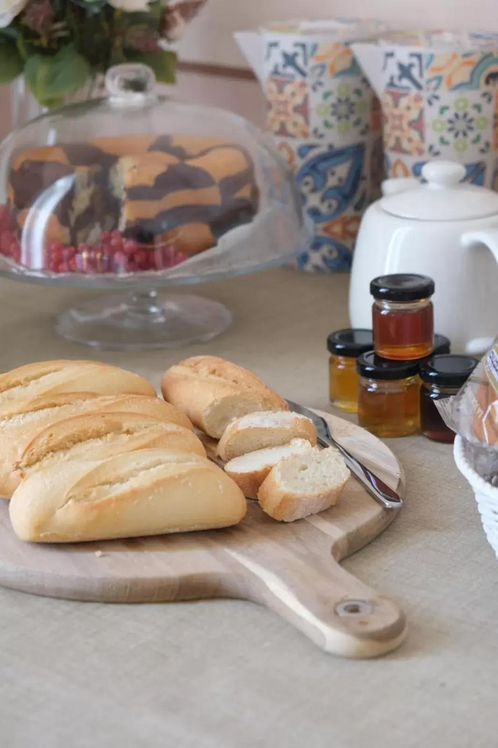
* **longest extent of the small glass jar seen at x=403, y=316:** 56 mm
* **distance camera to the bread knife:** 980 mm
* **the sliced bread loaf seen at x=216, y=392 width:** 48 mm
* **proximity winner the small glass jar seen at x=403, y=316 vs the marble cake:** the small glass jar
